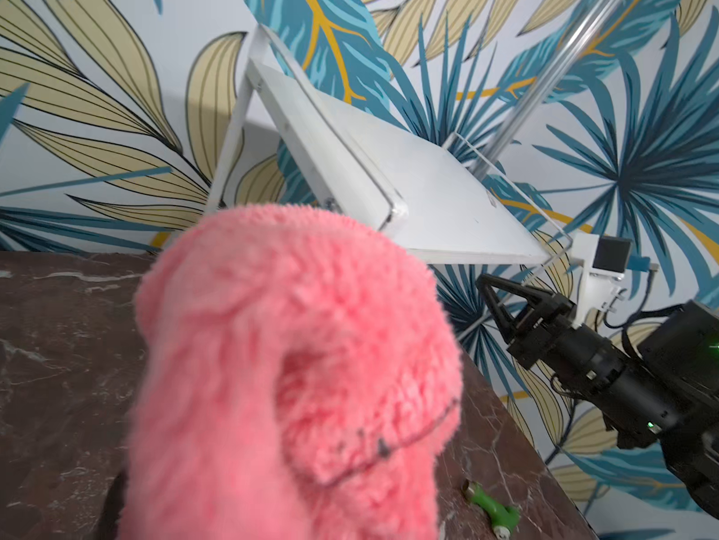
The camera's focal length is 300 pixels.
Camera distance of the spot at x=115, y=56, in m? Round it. Approximately 0.33 m.
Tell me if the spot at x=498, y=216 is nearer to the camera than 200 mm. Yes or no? No.
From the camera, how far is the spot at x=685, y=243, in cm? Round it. Approximately 55 cm.
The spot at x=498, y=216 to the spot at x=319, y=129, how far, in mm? Approximately 233 mm.
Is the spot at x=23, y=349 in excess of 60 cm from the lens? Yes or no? No.
